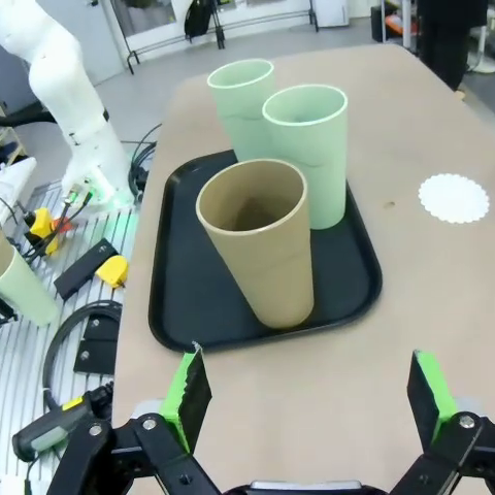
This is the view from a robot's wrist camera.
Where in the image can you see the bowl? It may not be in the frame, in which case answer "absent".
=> absent
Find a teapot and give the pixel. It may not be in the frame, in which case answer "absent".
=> absent
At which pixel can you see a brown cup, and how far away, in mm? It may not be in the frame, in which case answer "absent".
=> (257, 241), 257 mm
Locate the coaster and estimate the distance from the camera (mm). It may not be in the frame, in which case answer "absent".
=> (454, 198), 466 mm
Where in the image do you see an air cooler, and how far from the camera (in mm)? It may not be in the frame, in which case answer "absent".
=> absent
